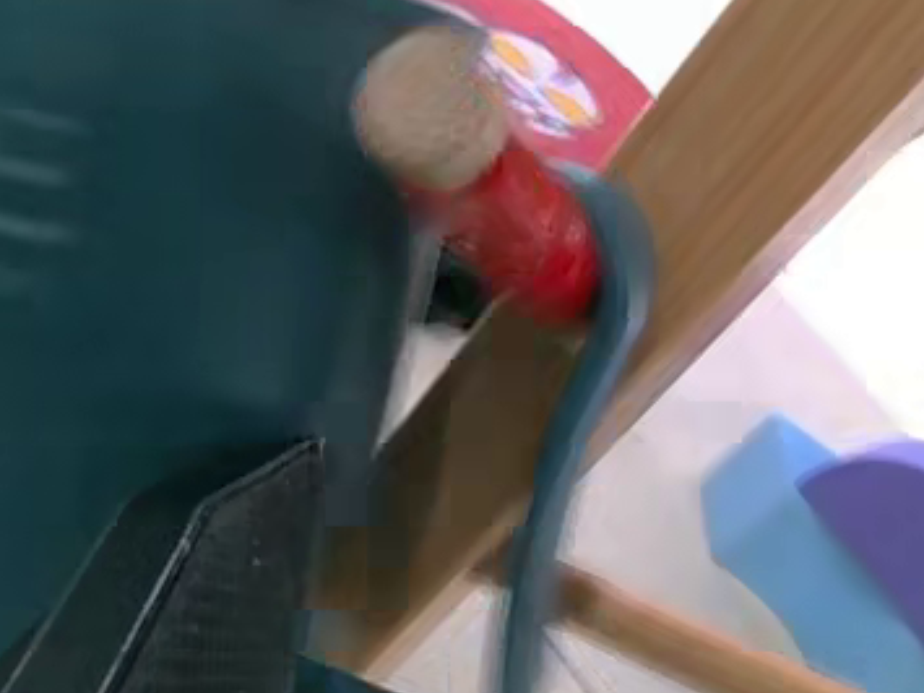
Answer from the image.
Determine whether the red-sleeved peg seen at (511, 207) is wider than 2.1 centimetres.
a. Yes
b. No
b.

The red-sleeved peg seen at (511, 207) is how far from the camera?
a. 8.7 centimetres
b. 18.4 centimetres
a.

